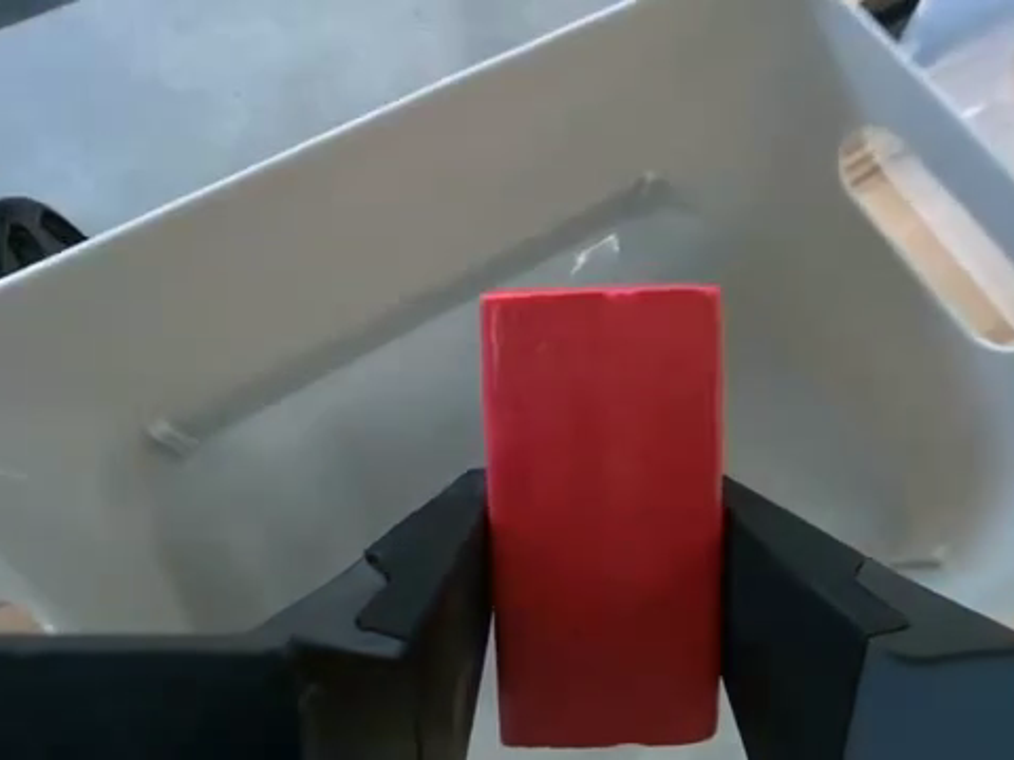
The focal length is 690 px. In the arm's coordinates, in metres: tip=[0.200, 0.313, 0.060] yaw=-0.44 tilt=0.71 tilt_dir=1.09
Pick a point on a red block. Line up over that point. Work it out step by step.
Red block: at (601, 486)
Spot straight below the gripper: (602, 505)
Error right in the picture ≈ -0.003 m
Error up in the picture ≈ -0.003 m
Picture right, in the arm's axes = (cos(yaw), sin(yaw)) = (cos(-0.44), sin(-0.44)) = (0.905, -0.426)
Picture up, in the arm's axes = (-sin(yaw), cos(yaw)) = (0.426, 0.905)
Move = error right * picture right + error up * picture up = -0.003 * (0.905, -0.426) + (-0.003) * (0.426, 0.905) = (-0.004, -0.001) m
Target = tip + move = (0.200, 0.313) + (-0.004, -0.001) = (0.196, 0.312) m
Distance to move = sqrt((-0.004)^2 + (-0.001)^2) = 0.004 m
Lined up already (within 0.02 m)? 0.004 < 0.02, so yes
